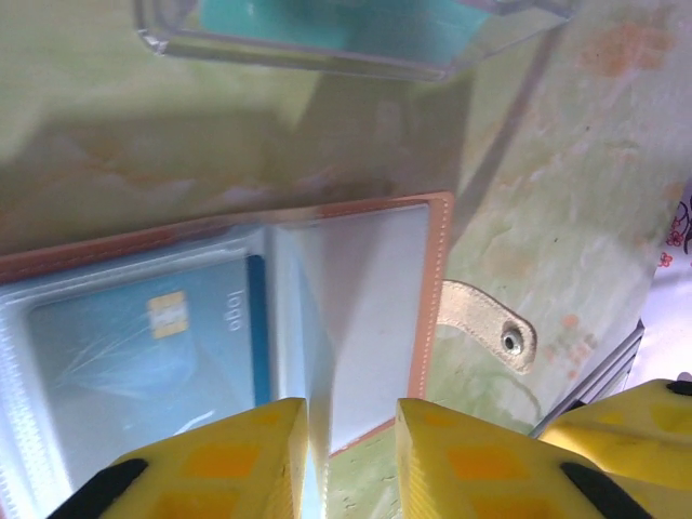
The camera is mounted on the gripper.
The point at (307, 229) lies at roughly 124 millimeters from the camera.
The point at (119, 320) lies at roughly 94 millimeters from the camera.
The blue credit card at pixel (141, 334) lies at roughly 98 millimeters from the camera.
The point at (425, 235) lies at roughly 152 millimeters from the camera.
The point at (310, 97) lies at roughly 124 millimeters from the camera.
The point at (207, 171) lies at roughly 111 millimeters from the camera.
